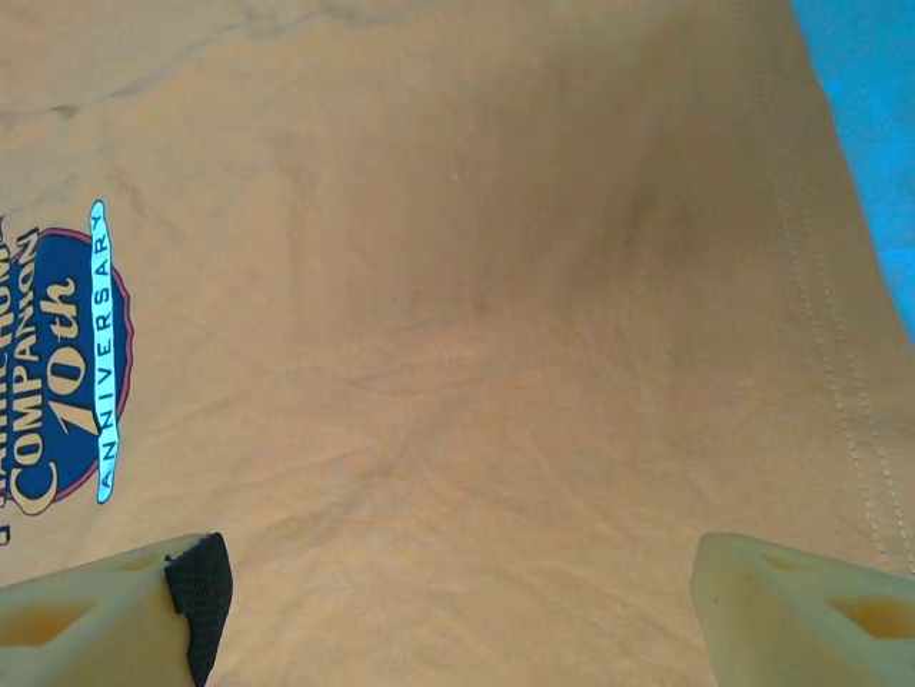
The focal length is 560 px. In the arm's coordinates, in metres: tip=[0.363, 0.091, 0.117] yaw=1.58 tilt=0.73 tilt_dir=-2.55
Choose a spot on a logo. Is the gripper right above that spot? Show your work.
Logo: at (65, 301)
Where the gripper would land: (600, 495)
Error right in the image ≈ -0.303 m
Error up in the image ≈ 0.097 m
Image right, in the arm's axes = (cos(yaw), sin(yaw)) = (cos(1.58), sin(1.58)) = (-0.009, 1.000)
Image up, in the arm's axes = (-sin(yaw), cos(yaw)) = (-1.000, -0.009)
Move = error right * image right + error up * image up = -0.303 * (-0.009, 1.000) + 0.097 * (-1.000, -0.009) = (-0.094, -0.304) m
New position = tip + move = (0.363, 0.091) + (-0.094, -0.304) = (0.269, -0.213) m
Length of the move = sqrt((-0.094)^2 + (-0.304)^2) = 0.318 m
Lined up (within 0.02 m)? 0.318 >= 0.02, so no
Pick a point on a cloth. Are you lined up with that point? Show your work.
Cloth: at (493, 301)
Where the gripper would land: (600, 495)
Error right in the image ≈ -0.037 m
Error up in the image ≈ 0.069 m
Image right, in the arm's axes = (cos(yaw), sin(yaw)) = (cos(1.58), sin(1.58)) = (-0.009, 1.000)
Image up, in the arm's axes = (-sin(yaw), cos(yaw)) = (-1.000, -0.009)
Move = error right * image right + error up * image up = -0.037 * (-0.009, 1.000) + 0.069 * (-1.000, -0.009) = (-0.069, -0.038) m
New position = tip + move = (0.363, 0.091) + (-0.069, -0.038) = (0.294, 0.053) m
Length of the move = sqrt((-0.069)^2 + (-0.038)^2) = 0.079 m
Lined up (within 0.02 m)? 0.079 >= 0.02, so no
